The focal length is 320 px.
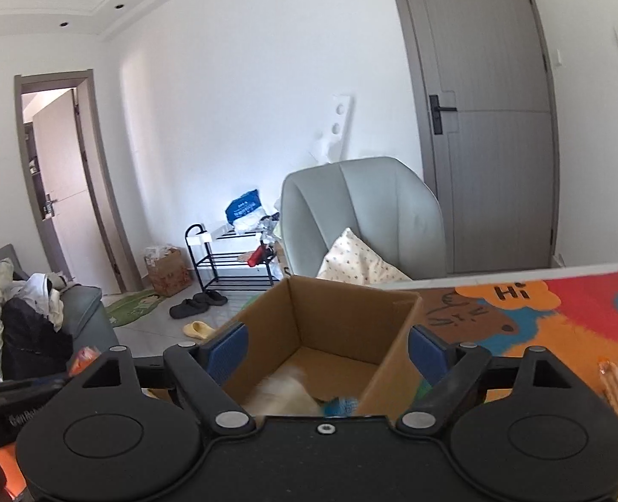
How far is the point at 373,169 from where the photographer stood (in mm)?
891

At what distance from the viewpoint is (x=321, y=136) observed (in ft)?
5.83

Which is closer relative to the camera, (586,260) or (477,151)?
(586,260)

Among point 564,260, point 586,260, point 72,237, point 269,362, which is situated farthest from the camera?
point 72,237

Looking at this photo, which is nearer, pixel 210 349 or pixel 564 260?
pixel 210 349

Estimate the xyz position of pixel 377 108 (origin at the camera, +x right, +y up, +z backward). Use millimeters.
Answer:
(373, 798, -1621)

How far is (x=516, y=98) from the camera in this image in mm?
1341

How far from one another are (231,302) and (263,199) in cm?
71.5

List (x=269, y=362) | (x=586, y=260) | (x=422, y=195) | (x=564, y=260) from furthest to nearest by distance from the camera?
(x=564, y=260) → (x=586, y=260) → (x=422, y=195) → (x=269, y=362)

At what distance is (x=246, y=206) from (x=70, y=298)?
3.957 feet

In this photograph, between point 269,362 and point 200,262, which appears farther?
point 200,262

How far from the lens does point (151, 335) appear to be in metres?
1.83

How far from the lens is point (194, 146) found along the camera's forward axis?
2.06m

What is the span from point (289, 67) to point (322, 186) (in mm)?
1229

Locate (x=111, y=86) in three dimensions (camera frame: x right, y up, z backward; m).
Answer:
(-1.683, 1.370, -2.033)

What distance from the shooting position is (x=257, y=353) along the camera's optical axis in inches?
12.28

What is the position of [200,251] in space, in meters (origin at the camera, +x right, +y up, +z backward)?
(-0.823, -0.004, -2.311)

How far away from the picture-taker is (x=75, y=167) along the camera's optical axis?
2129 mm

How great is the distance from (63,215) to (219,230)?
5.874ft

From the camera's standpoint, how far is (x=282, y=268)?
180.9 centimetres

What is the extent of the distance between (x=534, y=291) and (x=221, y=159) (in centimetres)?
201.1

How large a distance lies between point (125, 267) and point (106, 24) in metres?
2.12

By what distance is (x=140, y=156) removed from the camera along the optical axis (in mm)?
2240
